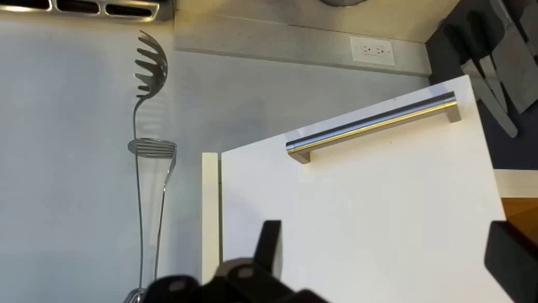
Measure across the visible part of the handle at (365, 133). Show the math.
Real size ~ 16.9 cm
Opposite edges: (291, 156), (457, 105)
Apparent size = sqrt((457 - 291)**2 + (156 - 105)**2) = 174 px
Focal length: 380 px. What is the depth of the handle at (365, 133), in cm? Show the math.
Depth = focal length * real size / apparent size = 380 * 16.9 / 174 = 36.9 cm
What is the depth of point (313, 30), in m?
1.05
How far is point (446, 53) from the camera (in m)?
1.03
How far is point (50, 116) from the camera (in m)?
0.80
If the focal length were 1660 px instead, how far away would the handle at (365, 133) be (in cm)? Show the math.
Depth = focal length * real size / apparent size = 1660 * 16.9 / 174 = 161.2 cm
